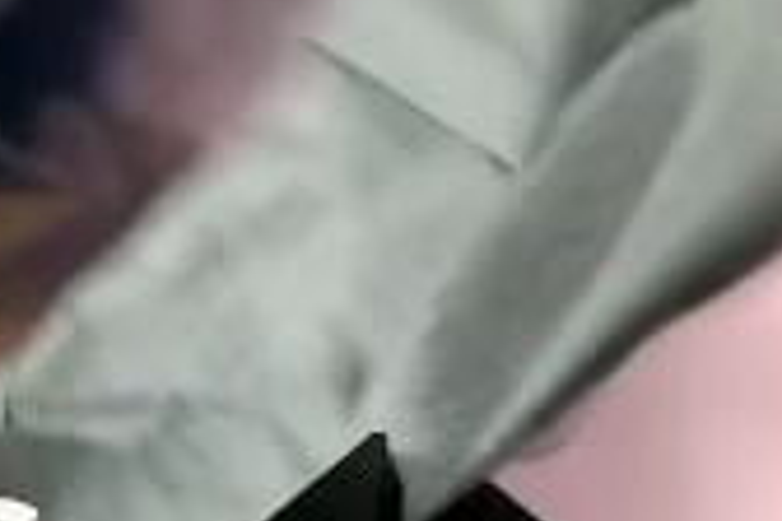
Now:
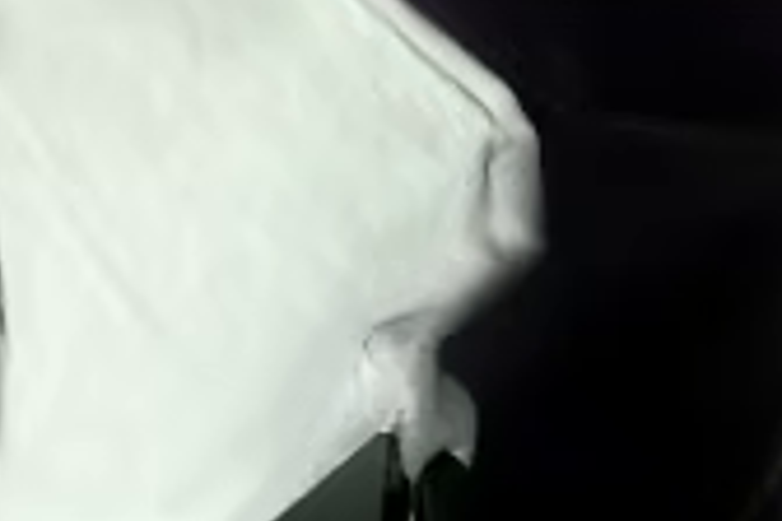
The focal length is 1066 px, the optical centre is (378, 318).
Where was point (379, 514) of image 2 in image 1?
on the gripper
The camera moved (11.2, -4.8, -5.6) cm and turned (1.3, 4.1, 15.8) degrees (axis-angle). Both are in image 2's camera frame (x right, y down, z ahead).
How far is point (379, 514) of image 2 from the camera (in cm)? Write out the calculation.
Same point in image 1: it moves with the camera, so can't triangulate
Depth ~ 13.4 cm
